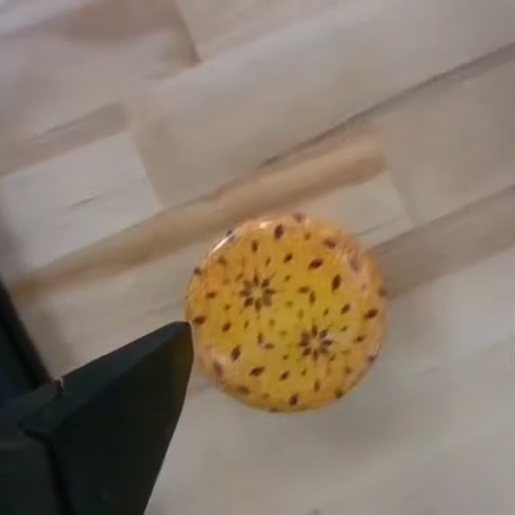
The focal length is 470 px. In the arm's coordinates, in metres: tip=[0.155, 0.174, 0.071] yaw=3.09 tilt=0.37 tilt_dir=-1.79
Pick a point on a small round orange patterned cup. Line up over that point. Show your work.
Small round orange patterned cup: at (285, 301)
Where the gripper would land: (343, 325)
Gap right in the image ~ -0.017 m
Gap up in the image ~ 0.007 m
Image right, in the arm's axes = (cos(yaw), sin(yaw)) = (cos(3.09), sin(3.09)) = (-0.999, 0.052)
Image up, in the arm's axes = (-sin(yaw), cos(yaw)) = (-0.052, -0.999)
Move = gap right * image right + gap up * image up = -0.017 * (-0.999, 0.052) + 0.007 * (-0.052, -0.999) = (0.017, -0.008) m
New position = tip + move = (0.155, 0.174) + (0.017, -0.008) = (0.172, 0.166) m
Length of the move = sqrt(0.017**2 + (-0.008)**2) = 0.019 m
Lined up before the move (within 0.02 m)? 0.019 < 0.02, so yes
